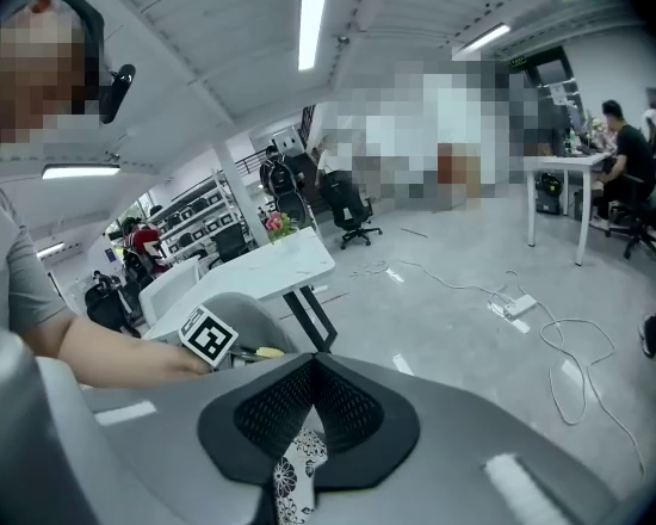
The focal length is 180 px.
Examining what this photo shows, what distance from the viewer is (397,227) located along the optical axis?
278.7 cm

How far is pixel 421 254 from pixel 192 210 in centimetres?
358.7

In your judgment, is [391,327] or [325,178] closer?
[391,327]

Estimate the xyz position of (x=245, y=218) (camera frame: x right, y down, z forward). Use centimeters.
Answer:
(-160.0, -85.4, 324.8)

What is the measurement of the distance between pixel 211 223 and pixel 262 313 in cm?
328.3

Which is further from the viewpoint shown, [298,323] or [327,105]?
[327,105]

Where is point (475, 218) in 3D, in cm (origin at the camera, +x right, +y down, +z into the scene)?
(200.1, -58.7, 207.0)

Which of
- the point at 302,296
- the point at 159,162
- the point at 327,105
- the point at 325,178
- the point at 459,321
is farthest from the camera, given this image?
the point at 327,105

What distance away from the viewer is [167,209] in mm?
2455

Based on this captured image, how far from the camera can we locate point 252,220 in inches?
128.91

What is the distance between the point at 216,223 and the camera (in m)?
2.877

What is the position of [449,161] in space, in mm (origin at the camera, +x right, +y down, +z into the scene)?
(2092, -1714, 2579)

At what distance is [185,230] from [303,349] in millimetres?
3258

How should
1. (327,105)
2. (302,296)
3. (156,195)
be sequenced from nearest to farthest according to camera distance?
(302,296) < (327,105) < (156,195)

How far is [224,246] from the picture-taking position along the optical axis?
2.435 meters

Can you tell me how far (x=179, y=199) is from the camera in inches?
96.50

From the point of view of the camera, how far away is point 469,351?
760 millimetres

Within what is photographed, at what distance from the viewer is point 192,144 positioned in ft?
8.427

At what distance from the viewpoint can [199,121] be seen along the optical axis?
6.949 ft

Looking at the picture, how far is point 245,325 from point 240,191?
3465 mm

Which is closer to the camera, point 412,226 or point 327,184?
point 327,184

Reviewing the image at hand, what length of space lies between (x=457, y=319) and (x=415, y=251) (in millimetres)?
1070

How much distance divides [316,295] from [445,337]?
1196mm
